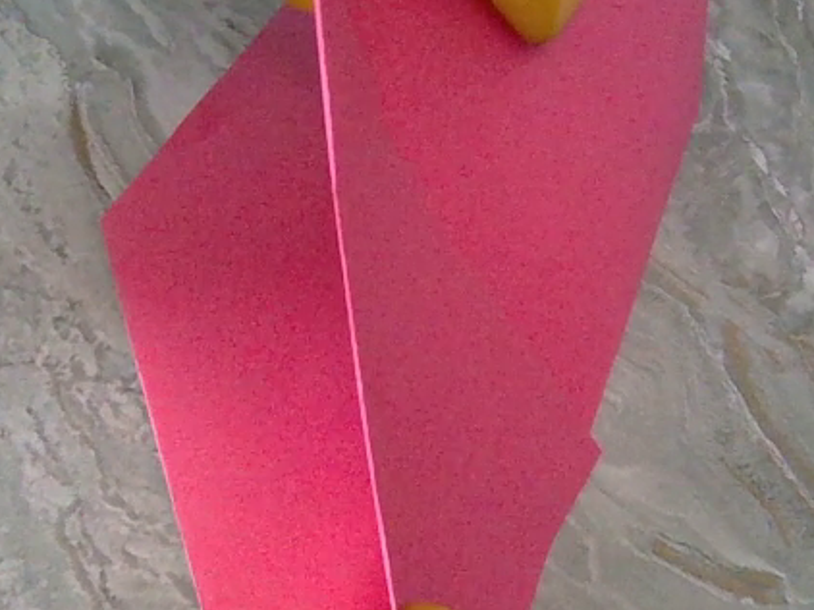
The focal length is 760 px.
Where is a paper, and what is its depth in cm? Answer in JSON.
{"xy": [487, 174], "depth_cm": 10.8}
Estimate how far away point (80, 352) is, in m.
0.12
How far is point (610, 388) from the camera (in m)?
0.14
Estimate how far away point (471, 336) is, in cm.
11.0
